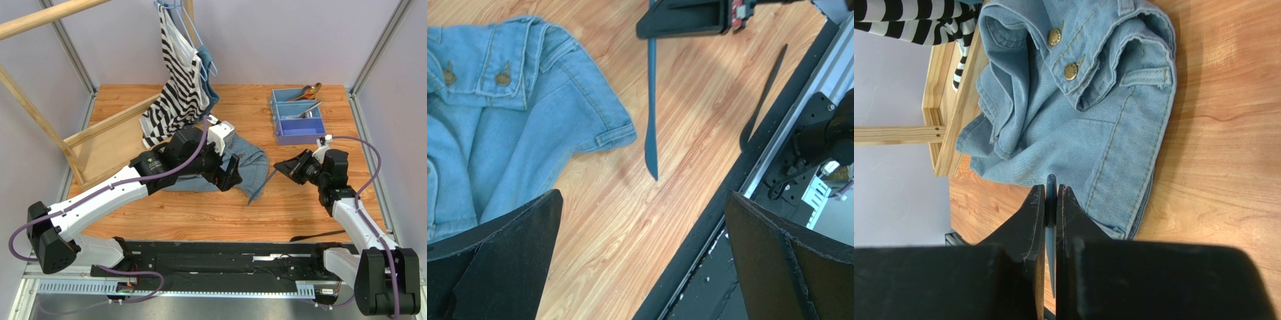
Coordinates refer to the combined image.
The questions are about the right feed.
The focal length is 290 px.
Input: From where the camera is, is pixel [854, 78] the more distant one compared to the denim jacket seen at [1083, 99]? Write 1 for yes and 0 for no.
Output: 1
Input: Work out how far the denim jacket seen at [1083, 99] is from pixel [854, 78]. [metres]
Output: 0.726 metres
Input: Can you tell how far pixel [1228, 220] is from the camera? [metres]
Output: 0.206 metres
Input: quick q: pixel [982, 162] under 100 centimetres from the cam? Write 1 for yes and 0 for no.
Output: 1
